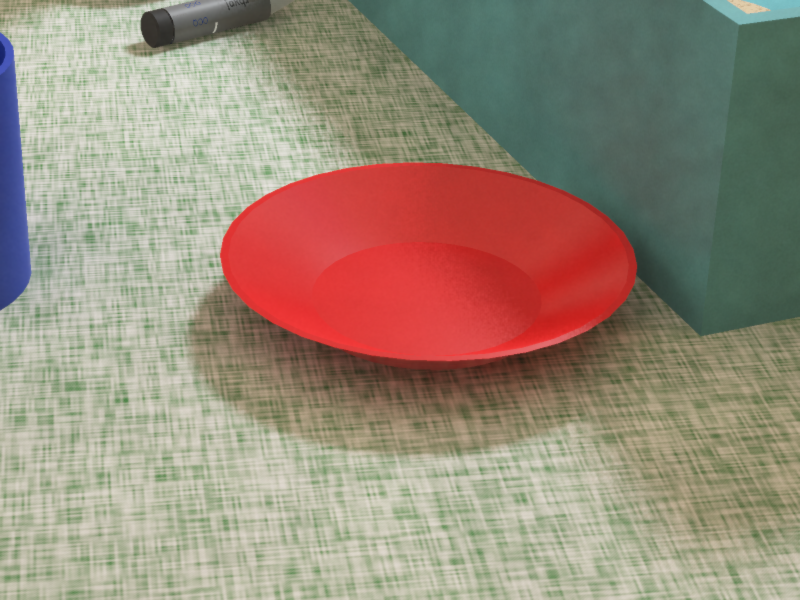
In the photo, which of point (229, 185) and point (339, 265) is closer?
point (339, 265)

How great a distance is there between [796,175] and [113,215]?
26.9 centimetres

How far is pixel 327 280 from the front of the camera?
2.309 feet

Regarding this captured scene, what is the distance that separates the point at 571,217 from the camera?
2.369 ft

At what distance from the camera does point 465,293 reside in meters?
0.698

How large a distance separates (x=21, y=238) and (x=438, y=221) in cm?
16.1

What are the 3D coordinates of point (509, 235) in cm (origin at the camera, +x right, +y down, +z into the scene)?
(4.2, -2.5, 72.9)

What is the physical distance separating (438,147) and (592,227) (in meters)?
0.125

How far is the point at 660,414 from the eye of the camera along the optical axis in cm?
63.8

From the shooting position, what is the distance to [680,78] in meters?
0.666

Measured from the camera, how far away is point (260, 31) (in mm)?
929

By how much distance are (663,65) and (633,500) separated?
0.170m

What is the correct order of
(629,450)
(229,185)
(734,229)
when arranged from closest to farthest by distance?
(629,450) → (734,229) → (229,185)

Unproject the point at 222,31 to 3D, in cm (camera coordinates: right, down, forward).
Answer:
(-8.7, -13.2, 92.8)

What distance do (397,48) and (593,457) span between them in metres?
0.353

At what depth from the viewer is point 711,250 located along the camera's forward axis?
0.666m

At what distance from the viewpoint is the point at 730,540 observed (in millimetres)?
577

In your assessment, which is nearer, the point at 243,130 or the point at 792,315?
the point at 792,315

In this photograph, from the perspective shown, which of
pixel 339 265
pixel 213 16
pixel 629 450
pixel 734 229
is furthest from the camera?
pixel 213 16

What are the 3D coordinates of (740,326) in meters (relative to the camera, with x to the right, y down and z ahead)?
(0.124, 0.010, 0.689)

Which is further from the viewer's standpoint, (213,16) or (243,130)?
(213,16)

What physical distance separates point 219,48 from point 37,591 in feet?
1.366

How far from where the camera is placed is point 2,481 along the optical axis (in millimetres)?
594
